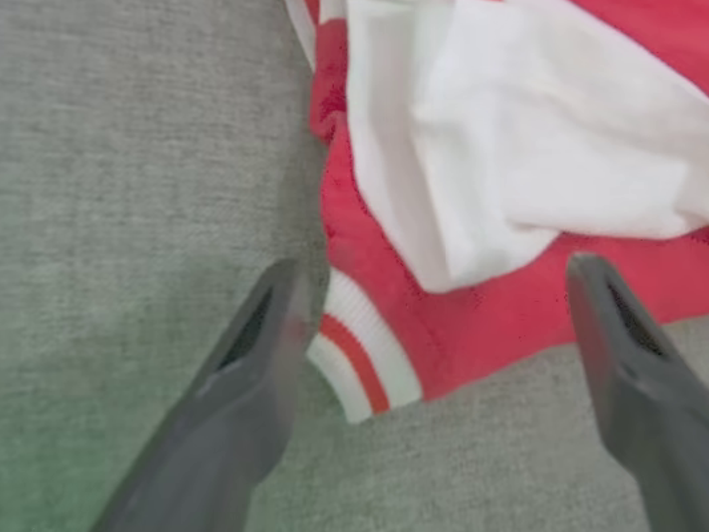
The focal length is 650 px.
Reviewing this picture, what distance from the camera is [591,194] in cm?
13.8

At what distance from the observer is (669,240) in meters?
0.172

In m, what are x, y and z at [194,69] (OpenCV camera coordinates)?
(-0.032, -0.040, 0.133)

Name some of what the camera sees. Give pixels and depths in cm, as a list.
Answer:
- garment [660, 24]: 18.5 cm

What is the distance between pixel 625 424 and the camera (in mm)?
78

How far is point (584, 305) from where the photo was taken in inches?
3.58

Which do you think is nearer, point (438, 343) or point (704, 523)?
point (704, 523)

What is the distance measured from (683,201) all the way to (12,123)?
0.477ft

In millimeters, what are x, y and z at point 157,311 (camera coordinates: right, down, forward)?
(-34, 7, 121)

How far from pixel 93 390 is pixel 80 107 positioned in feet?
0.162

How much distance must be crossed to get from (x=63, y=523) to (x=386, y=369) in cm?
5.5

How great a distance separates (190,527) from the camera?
69 mm

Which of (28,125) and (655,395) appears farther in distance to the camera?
(28,125)

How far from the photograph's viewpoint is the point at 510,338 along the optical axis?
141 millimetres

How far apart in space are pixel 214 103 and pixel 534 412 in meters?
0.101

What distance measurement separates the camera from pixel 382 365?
0.387 ft

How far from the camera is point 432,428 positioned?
0.144 m
